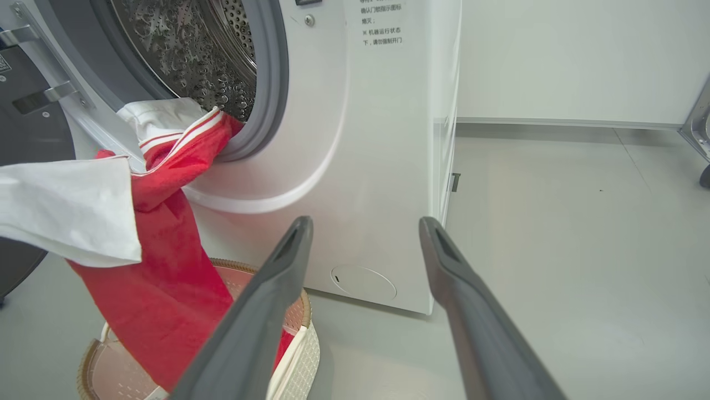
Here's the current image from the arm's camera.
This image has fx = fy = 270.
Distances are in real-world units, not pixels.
<question>I want to know how far point x=385, y=163 is from point x=339, y=363.</question>
<answer>Roughly 36 centimetres</answer>
<question>I want to know how far point x=530, y=15 is from point x=461, y=195.</question>
<answer>Roughly 45 centimetres</answer>
<question>I want to know how far point x=362, y=242 is from point x=513, y=54.</question>
<answer>Roughly 70 centimetres</answer>
<question>Ranking point x=461, y=195 and point x=385, y=163 by distance from the camera, which comes out farther?</question>
<answer>Point x=461, y=195</answer>
<question>Please tell me the depth of point x=513, y=54 as seen from the camera.</question>
<answer>Roughly 67 centimetres</answer>
